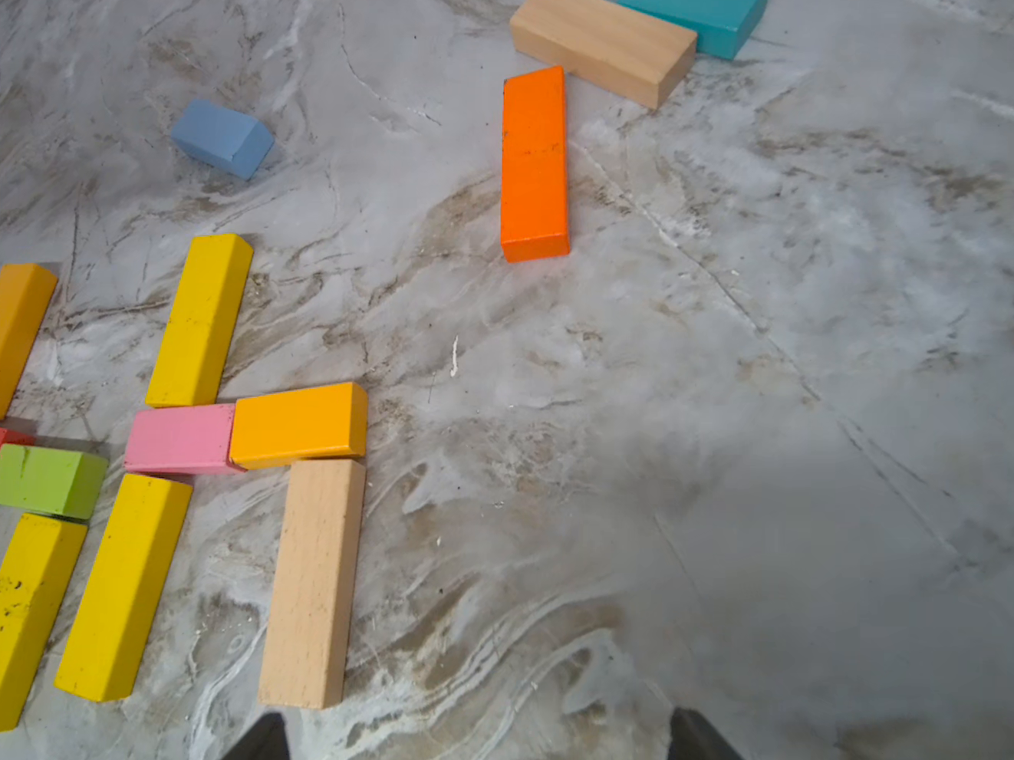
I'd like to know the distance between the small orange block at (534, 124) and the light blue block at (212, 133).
192 millimetres
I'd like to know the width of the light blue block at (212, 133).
32 millimetres
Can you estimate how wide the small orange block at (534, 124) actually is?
29 millimetres
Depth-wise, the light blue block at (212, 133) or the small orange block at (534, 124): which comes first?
the small orange block
